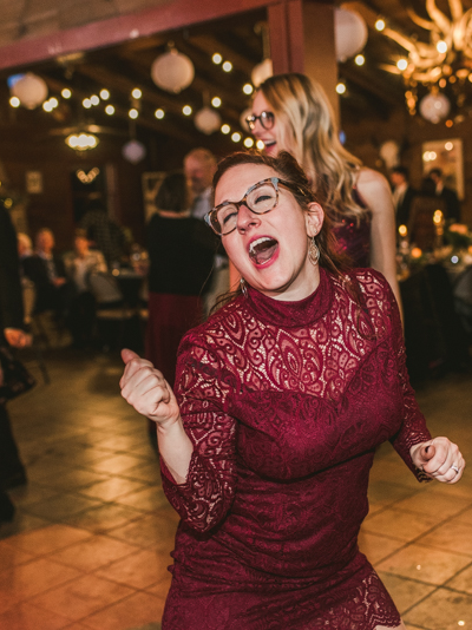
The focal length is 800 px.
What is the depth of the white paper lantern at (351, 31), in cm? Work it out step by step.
Edge pixels: (341, 7), (343, 61)
Actual size ~ 30.5 cm
Size in pixels = sqrt((343 - 341)**2 + (61 - 7)**2) = 54 px
Depth = focal length * actual size / size in pixels = 800 * 30.5 / 54 = 451.9 cm
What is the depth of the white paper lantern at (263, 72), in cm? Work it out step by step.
Edge pixels: (251, 79), (272, 64)
Actual size ~ 21.1 cm
Size in pixels = sqrt((272 - 251)**2 + (79 - 64)**2) = 26 px
Depth = focal length * actual size / size in pixels = 800 * 21.1 / 26 = 649.2 cm
